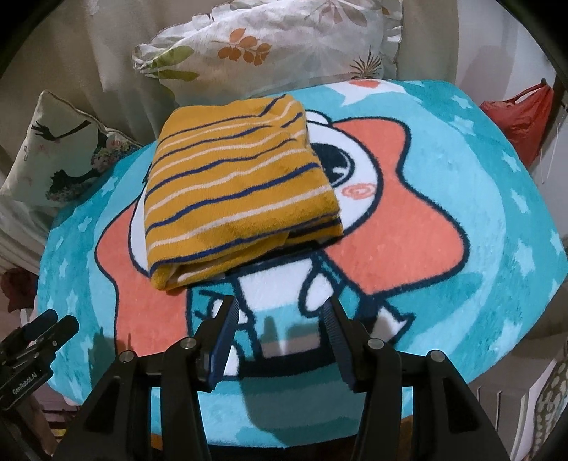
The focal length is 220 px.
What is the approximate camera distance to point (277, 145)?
0.174 meters

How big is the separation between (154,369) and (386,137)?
31.7cm

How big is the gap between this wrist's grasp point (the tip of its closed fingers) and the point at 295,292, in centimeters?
5.6

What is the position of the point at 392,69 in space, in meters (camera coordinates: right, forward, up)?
(0.229, 0.292, 0.347)

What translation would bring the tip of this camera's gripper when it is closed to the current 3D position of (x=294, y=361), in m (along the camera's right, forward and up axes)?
(0.010, 0.029, -0.063)

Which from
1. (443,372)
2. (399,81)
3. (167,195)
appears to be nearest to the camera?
(443,372)

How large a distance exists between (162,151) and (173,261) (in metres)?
0.144

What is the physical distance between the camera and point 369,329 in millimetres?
158

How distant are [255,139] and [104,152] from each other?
1.218 ft

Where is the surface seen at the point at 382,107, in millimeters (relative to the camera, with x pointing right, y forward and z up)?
(158, 262, 205)

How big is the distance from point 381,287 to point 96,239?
1.368 ft

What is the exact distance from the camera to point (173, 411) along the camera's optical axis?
0.042 meters

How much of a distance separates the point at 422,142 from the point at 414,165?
5.1cm

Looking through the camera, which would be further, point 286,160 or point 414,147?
point 414,147

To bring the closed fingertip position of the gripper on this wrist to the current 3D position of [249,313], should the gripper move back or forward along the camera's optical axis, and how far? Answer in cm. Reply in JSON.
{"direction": "forward", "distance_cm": 5.3}

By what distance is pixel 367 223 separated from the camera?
0.197 metres

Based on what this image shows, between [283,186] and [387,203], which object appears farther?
[387,203]

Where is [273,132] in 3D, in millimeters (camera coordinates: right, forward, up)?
(-7, 187, 102)

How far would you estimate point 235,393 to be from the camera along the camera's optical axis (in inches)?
5.99

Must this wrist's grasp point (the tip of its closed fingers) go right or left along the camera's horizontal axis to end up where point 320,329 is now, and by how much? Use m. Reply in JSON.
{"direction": "right", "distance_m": 0.032}

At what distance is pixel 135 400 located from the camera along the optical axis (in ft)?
0.144

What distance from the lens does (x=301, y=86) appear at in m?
0.314

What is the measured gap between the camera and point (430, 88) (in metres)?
0.279

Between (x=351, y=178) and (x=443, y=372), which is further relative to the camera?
(x=351, y=178)

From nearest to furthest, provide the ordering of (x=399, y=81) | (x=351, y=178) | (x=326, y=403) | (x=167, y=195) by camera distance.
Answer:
(x=326, y=403), (x=167, y=195), (x=351, y=178), (x=399, y=81)

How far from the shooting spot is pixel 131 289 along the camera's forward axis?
21.5 centimetres

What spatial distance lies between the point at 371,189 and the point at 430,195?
0.071m
